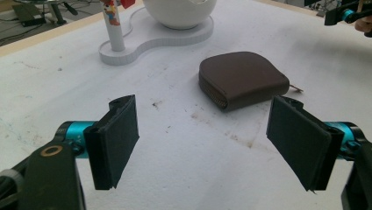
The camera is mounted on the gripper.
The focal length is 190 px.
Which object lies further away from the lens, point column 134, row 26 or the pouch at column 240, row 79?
Point column 134, row 26.
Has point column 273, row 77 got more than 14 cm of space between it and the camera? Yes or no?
Yes.
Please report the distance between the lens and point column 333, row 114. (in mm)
Approximately 244 mm.
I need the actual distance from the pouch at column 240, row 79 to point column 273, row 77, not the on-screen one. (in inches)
Approximately 1.8 in.
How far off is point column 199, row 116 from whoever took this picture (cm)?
Approximately 22.5 cm.
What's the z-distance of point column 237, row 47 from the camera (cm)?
Approximately 35.5 cm.
